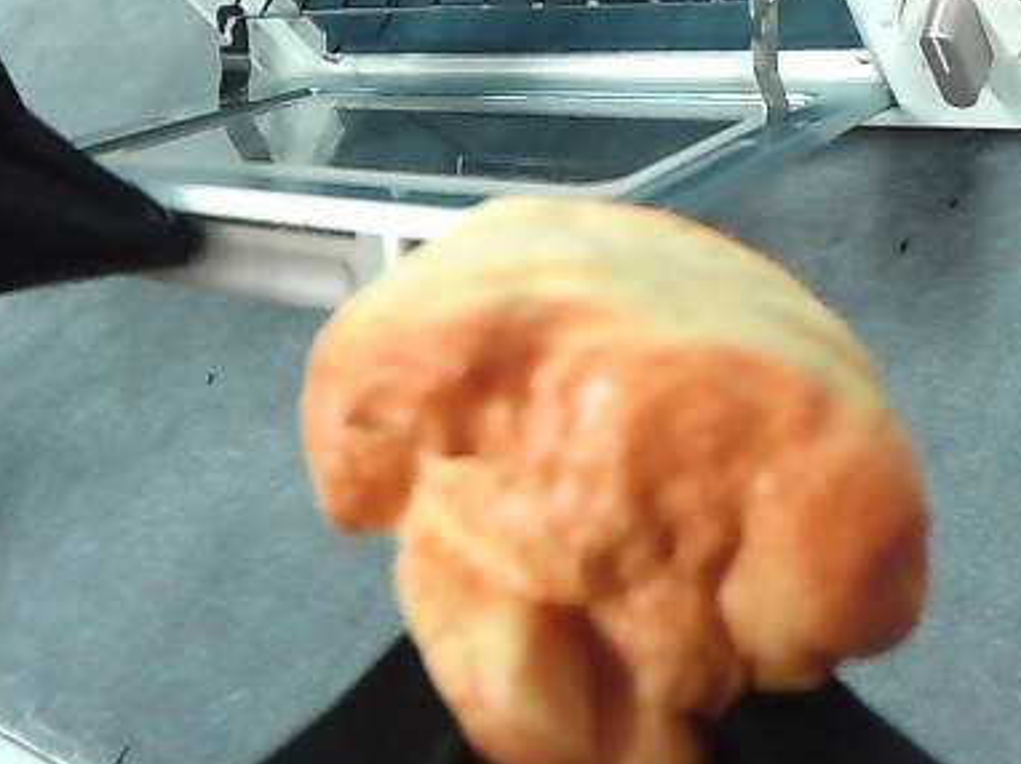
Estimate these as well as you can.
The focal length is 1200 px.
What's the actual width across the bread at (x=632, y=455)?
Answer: Probably around 4.3 centimetres.
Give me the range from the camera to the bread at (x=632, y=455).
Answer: Approximately 7.9 centimetres.
